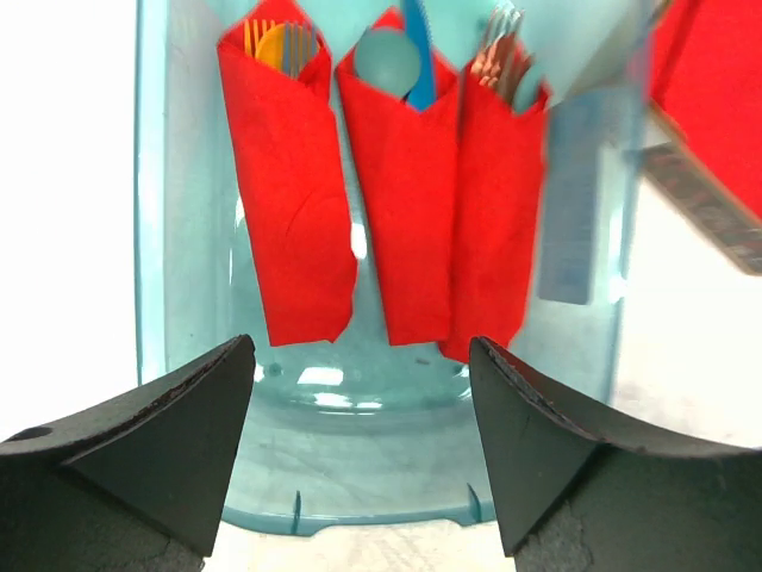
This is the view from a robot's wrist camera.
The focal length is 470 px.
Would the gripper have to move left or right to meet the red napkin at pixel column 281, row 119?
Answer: left
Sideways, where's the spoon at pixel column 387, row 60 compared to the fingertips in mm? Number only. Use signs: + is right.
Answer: +7
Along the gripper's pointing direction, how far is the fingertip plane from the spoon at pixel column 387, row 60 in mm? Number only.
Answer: 211
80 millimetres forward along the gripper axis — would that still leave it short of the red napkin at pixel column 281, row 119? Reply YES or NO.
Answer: YES.
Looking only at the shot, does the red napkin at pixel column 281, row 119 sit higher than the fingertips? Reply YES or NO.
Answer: YES.
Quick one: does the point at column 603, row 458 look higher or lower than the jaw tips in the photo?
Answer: Lower.
